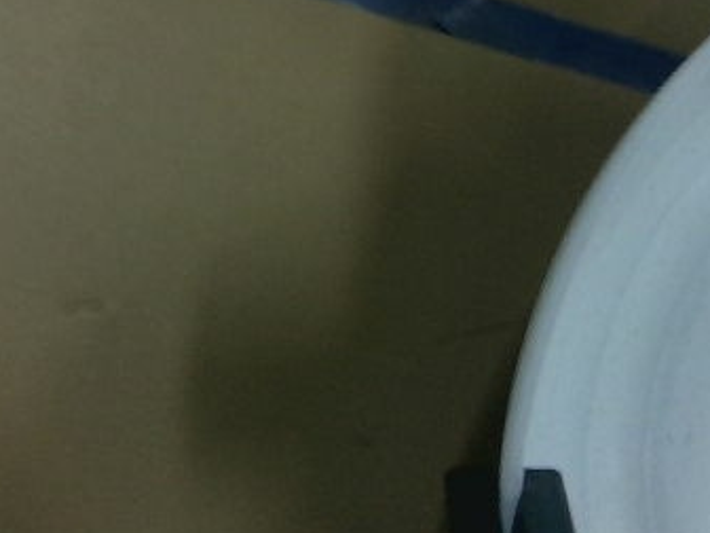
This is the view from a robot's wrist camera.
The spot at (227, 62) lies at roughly eighteen centimetres from the camera.
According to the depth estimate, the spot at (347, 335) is twenty centimetres from the camera.
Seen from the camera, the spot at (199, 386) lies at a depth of twenty centimetres.
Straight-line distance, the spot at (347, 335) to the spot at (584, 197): six centimetres.
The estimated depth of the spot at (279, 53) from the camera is eighteen centimetres.
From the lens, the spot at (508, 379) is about twenty-one centimetres away.
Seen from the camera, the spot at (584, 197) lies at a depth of twenty-one centimetres.
